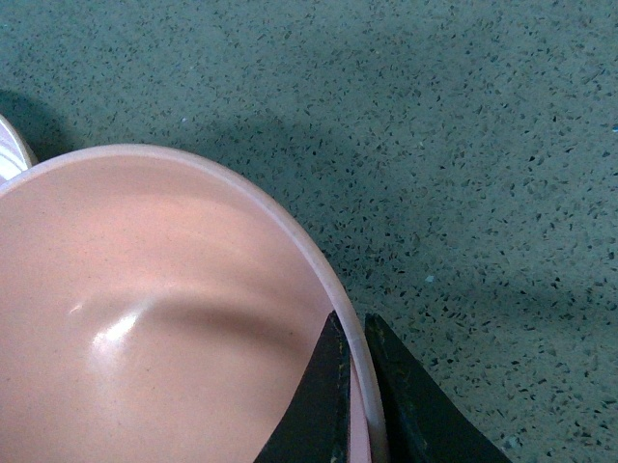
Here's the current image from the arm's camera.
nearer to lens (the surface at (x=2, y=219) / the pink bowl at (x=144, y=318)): surface at (x=2, y=219)
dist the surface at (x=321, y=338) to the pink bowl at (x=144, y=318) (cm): 8.3
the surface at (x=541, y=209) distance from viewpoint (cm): 14.2
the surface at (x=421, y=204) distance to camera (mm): 153
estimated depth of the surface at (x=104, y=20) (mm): 224
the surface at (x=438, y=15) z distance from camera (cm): 17.2
